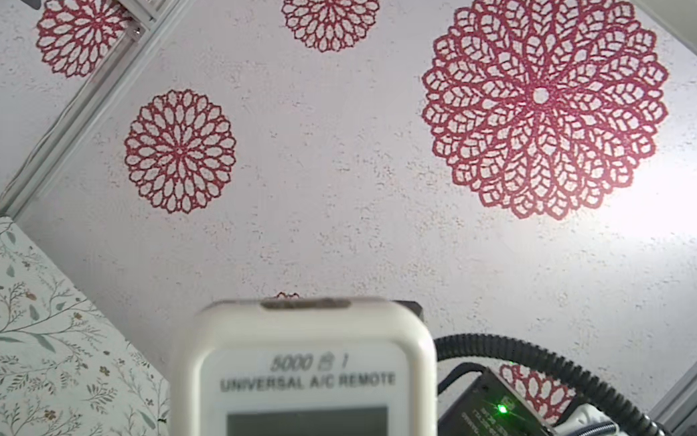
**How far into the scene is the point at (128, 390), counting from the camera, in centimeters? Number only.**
63.1

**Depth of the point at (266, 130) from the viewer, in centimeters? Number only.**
78.0

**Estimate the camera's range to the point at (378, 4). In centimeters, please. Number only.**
77.4

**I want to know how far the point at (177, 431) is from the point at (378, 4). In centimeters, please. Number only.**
80.2

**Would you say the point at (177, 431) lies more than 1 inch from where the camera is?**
Yes.

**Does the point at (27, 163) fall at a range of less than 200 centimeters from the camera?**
Yes.

